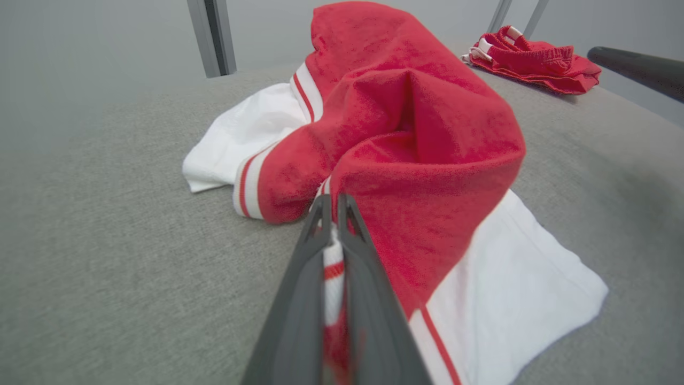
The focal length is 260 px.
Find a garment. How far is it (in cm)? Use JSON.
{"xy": [533, 62], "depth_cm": 32.3}
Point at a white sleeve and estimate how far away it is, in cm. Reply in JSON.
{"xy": [267, 116], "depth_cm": 19.1}
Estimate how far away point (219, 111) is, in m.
0.231
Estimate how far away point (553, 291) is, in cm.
13.8
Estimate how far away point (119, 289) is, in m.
0.119
